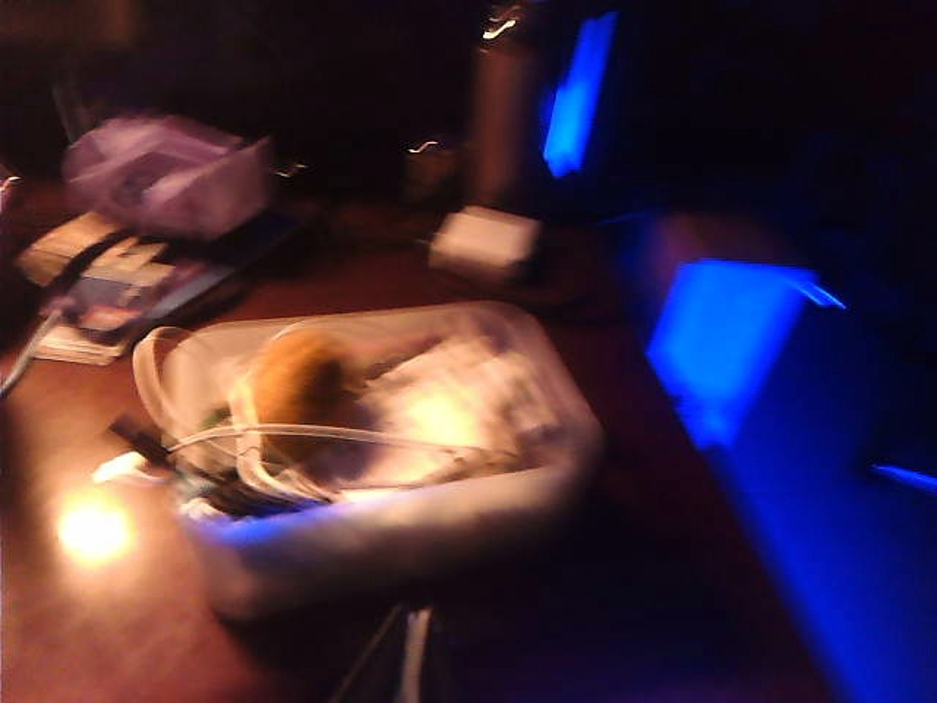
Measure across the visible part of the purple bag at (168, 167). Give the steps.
Actual span ≈ 10.6 cm
Endpoints: (155, 231), (180, 117)
Span in the image = sqrt((180 - 155)^2 + (231 - 117)^2) = 117 px
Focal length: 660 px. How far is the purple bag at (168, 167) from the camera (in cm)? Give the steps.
Depth = focal length * actual span / span in the image = 660 * 10.6 / 117 = 59.8 cm
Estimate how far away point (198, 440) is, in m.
0.334
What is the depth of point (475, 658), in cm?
36.3
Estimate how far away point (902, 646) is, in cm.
123.6
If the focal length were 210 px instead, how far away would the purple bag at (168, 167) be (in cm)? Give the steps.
Depth = focal length * actual span / span in the image = 210 * 10.6 / 117 = 19.0 cm
